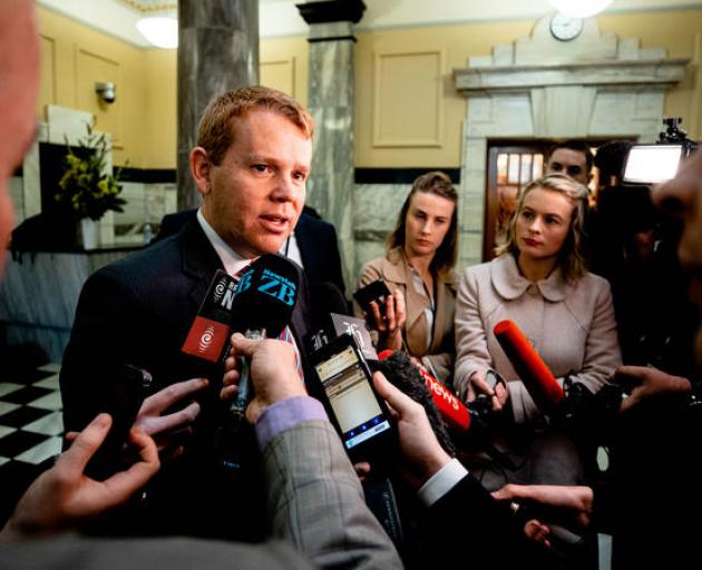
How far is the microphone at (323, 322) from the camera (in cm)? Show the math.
Edge pixels: (322, 281), (314, 351)
True size parallel to the image plane ≈ 17.5 cm
Size in pixels = √((322 - 314)² + (351 - 281)²) = 70 px
Focal length ≈ 530 px
Depth = focal length · true size / size in pixels = 530 · 17.5 / 70 = 132.5 cm
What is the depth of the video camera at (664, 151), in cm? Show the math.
Edge pixels: (624, 184), (686, 132)
True size parallel to the image plane ≈ 25.7 cm
Size in pixels = √((686 - 624)² + (184 - 132)²) = 81 px
Depth = focal length · true size / size in pixels = 530 · 25.7 / 81 = 168.2 cm
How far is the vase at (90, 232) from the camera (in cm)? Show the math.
Edge pixels: (89, 218), (90, 250)
True size parallel to the image plane ≈ 27.9 cm
Size in pixels = √((90 - 89)² + (250 - 218)²) = 32 px
Depth = focal length · true size / size in pixels = 530 · 27.9 / 32 = 462.1 cm
